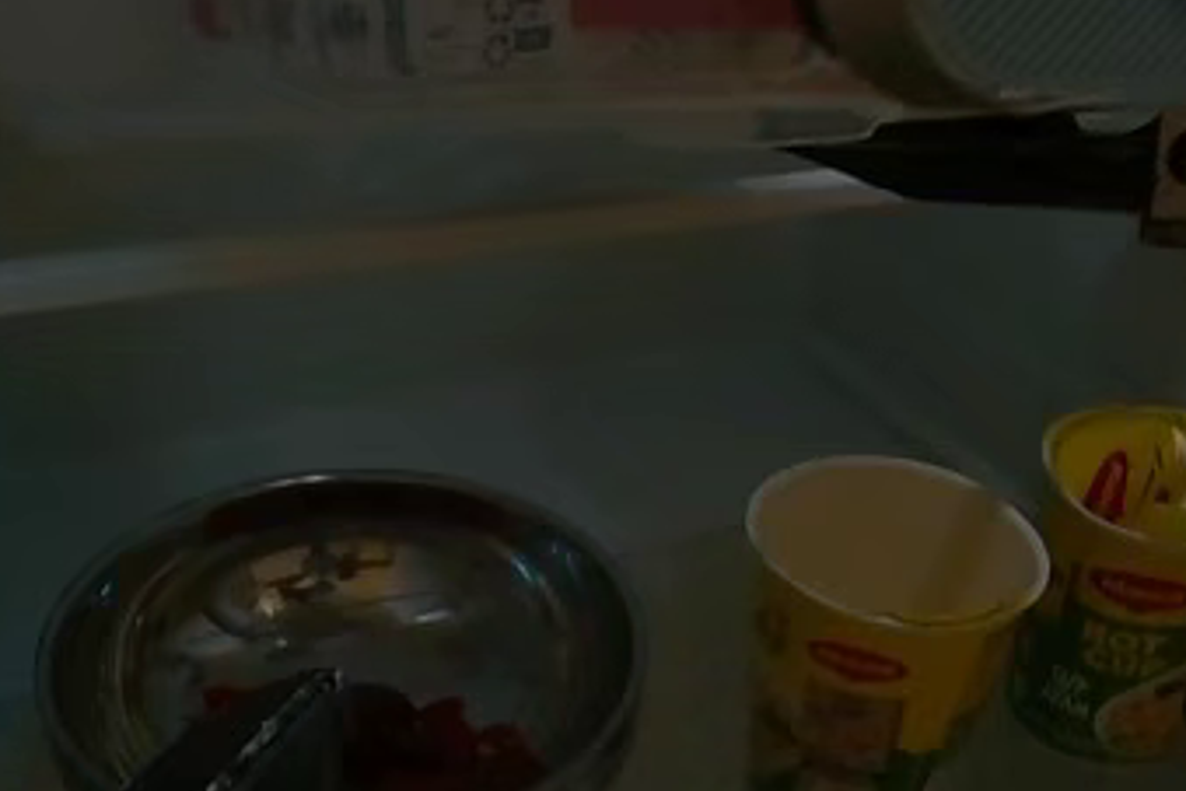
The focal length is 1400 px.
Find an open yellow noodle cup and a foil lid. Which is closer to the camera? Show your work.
Open yellow noodle cup: pixel (890, 635), depth ≈ 37.5 cm
Foil lid: pixel (1156, 481), depth ≈ 46.1 cm
Compare the depths: 37.5 < 46.1
Closer: open yellow noodle cup
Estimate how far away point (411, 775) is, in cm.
40.5
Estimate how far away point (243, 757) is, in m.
0.09
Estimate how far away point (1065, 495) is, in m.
0.43
